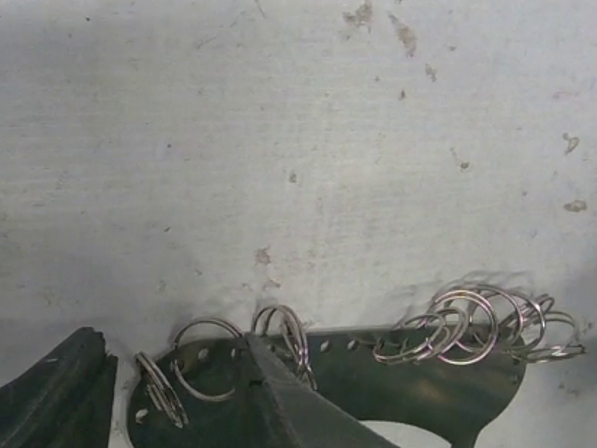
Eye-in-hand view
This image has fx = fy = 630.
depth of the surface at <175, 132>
15.5 cm
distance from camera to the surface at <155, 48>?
14.7 cm
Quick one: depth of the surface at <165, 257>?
16.2 cm
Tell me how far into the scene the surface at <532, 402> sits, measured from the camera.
25.9 cm
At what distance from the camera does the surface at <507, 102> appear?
20.8 cm
